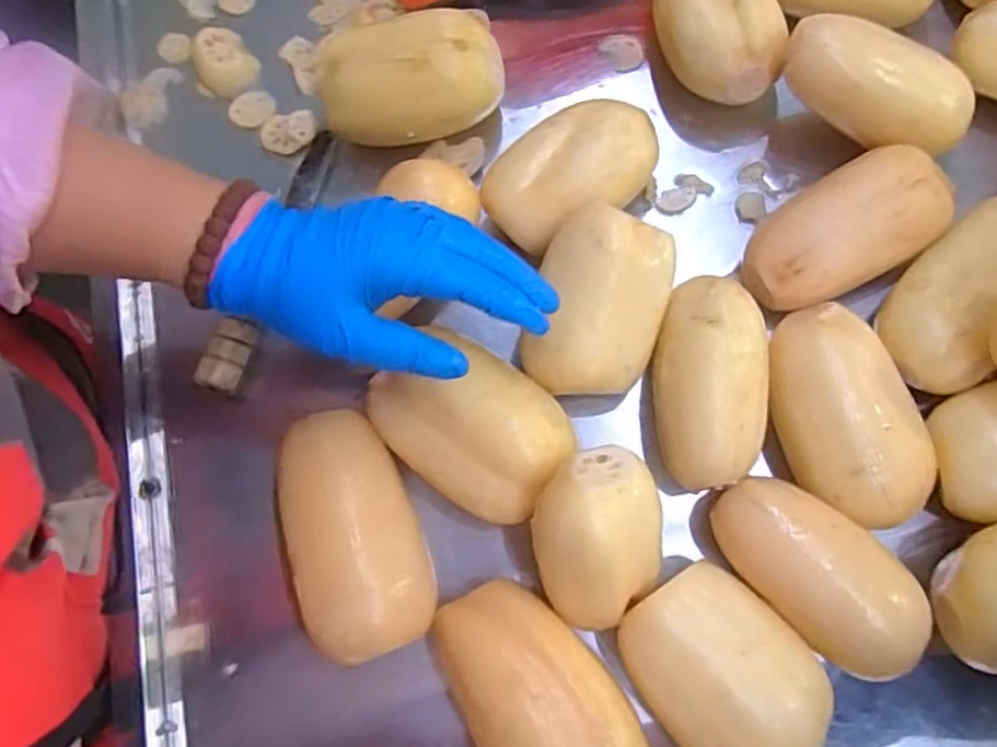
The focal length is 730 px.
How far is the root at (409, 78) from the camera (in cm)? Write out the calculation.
Opposite edges: (315, 78), (505, 78)
Actual size ≈ 13.2 cm
Size in the image = 505 - 315 = 190 px
Depth = focal length * actual size / size in the image = 730 * 13.2 / 190 = 50.7 cm
